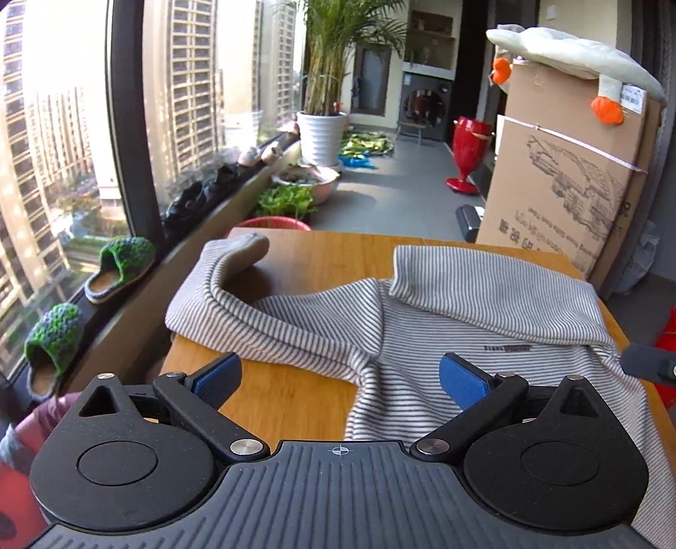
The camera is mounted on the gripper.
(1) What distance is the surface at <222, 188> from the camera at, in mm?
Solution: 1197 millimeters
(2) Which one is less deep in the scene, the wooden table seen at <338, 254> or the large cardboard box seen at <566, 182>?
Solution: the wooden table
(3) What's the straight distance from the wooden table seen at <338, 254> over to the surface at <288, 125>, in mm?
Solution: 2081 millimeters
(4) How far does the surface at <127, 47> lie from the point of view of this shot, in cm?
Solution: 49.6 centimeters
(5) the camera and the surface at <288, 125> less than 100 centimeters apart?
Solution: no
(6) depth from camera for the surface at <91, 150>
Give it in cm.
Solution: 60.9 centimeters
